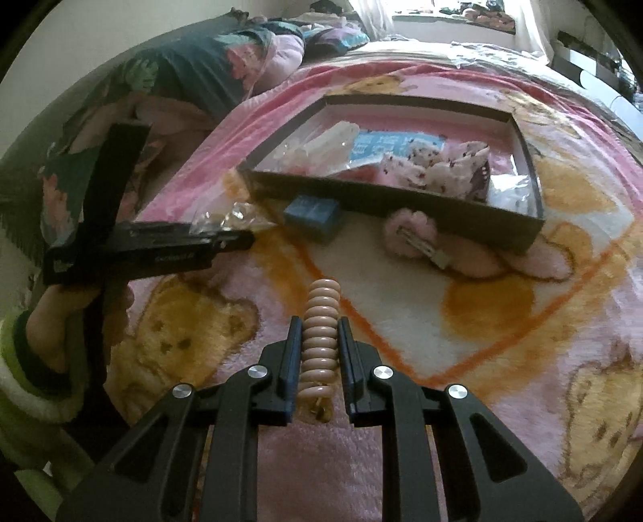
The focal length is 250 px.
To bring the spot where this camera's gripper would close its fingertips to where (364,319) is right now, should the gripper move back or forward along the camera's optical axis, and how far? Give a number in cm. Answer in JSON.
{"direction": "forward", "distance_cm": 2.5}

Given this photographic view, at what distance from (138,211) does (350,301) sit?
50.4 cm

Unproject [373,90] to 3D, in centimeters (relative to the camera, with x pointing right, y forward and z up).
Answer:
(11.5, 41.4, 36.5)

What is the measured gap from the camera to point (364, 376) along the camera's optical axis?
77mm

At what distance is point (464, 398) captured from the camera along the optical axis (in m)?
0.06

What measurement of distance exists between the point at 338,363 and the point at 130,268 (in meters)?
0.13

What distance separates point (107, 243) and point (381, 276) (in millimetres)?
181

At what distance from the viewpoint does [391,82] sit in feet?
1.40

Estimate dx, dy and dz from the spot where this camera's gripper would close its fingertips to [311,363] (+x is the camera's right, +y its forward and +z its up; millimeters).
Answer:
(-4, -33, -5)

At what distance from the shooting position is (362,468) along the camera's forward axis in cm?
9.7

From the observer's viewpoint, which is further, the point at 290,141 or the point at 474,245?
the point at 290,141

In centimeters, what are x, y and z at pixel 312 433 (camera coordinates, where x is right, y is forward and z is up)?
(-0.4, 11.6, -9.6)

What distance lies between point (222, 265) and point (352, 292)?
0.12 meters

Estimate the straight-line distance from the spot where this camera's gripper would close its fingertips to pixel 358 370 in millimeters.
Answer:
52

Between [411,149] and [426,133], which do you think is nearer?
[411,149]

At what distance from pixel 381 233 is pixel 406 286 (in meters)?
0.05

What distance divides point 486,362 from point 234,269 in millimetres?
209

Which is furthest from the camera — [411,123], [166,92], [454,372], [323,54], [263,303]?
[323,54]

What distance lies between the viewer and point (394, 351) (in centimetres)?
13.6

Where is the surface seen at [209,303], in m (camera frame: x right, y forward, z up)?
(-0.094, 0.195, -0.034)

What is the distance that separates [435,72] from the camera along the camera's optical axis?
43.3 cm

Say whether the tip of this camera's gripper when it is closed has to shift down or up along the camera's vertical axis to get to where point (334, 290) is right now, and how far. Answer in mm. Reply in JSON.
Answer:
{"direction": "up", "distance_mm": 23}

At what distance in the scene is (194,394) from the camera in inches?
2.40

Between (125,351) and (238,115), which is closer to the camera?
(125,351)

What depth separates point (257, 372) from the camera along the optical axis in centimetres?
7.5

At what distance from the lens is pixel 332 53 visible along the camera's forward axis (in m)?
0.87

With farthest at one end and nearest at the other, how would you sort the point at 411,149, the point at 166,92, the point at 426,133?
the point at 166,92 > the point at 426,133 > the point at 411,149
